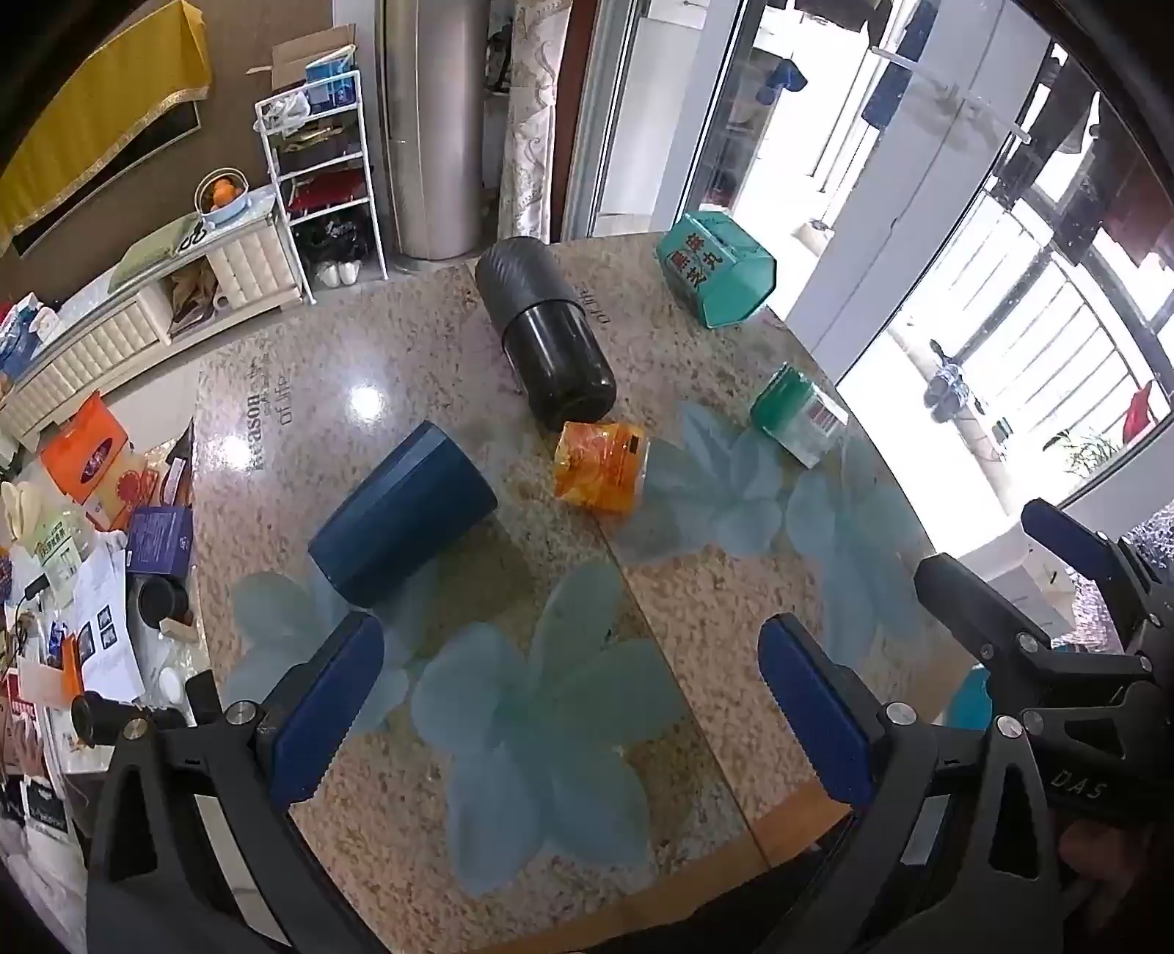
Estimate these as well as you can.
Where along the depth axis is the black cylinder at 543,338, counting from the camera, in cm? The depth is 32.1 centimetres.
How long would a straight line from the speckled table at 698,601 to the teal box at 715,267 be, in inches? Looks like 11.9 inches.
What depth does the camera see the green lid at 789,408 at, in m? I'd estimate 0.345 metres.
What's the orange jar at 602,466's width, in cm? 5.7 centimetres, roughly.
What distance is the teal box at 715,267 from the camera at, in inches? Estimated at 14.9 inches.
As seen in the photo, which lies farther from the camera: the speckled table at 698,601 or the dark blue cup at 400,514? The speckled table, by depth.
